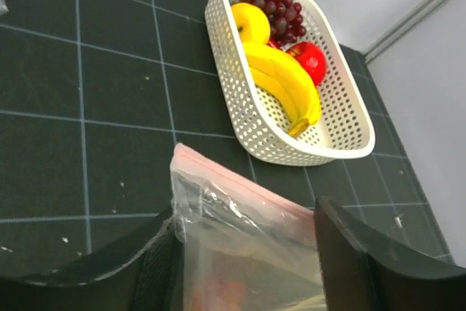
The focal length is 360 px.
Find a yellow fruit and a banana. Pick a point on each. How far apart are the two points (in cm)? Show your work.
Yellow fruit: at (251, 23), depth ≈ 52.2 cm
Banana: at (279, 72), depth ≈ 53.5 cm
Difference across the image ≈ 8.2 cm
Depth difference = 53.5 − 52.2 = 1.3 cm
Distance = √(difference across the image² + depth difference²) = √(8.2² + 1.3²) = 8.3 cm
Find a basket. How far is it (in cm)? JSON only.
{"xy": [343, 134], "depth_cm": 59.2}
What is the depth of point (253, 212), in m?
0.14
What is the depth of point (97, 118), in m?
0.39
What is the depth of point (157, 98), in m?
0.45
